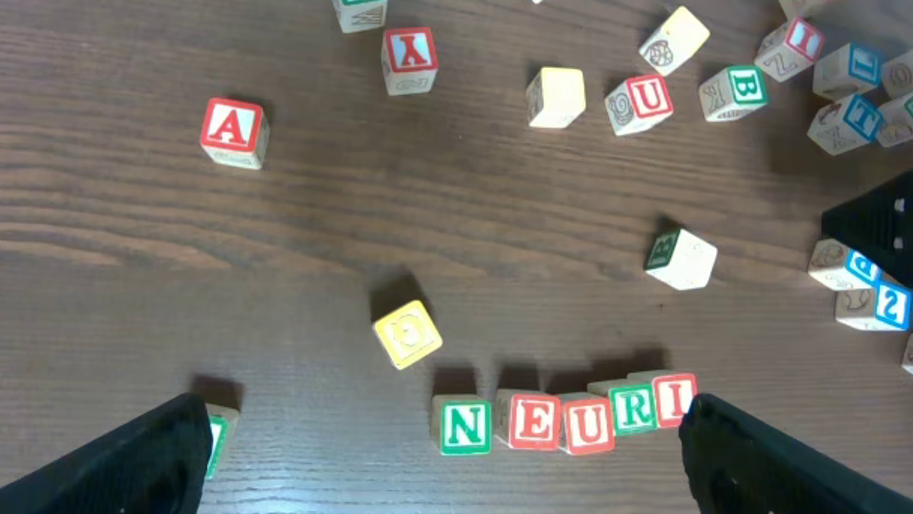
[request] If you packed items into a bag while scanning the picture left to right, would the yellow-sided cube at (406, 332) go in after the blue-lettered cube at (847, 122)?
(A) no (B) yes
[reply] A
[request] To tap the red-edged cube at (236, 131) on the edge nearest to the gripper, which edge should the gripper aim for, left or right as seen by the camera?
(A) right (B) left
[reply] A
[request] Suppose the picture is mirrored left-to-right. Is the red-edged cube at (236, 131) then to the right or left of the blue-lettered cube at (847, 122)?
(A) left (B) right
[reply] B
